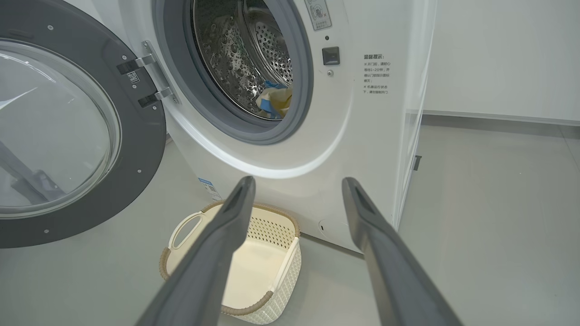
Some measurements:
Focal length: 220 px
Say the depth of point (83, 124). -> About 15 inches.
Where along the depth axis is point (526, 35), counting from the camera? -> About 21 inches.
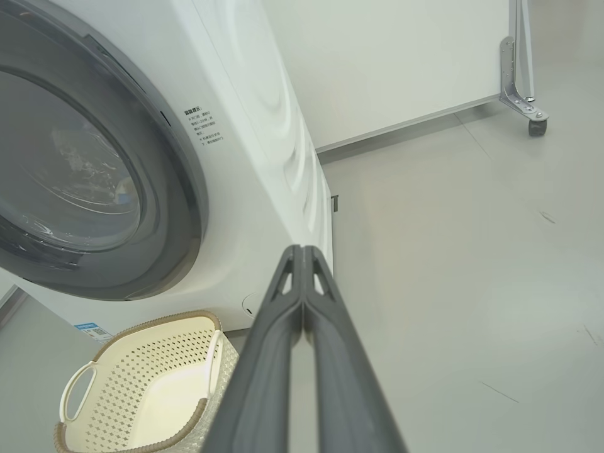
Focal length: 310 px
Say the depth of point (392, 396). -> About 18 inches.
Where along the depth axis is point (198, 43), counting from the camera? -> About 11 inches.
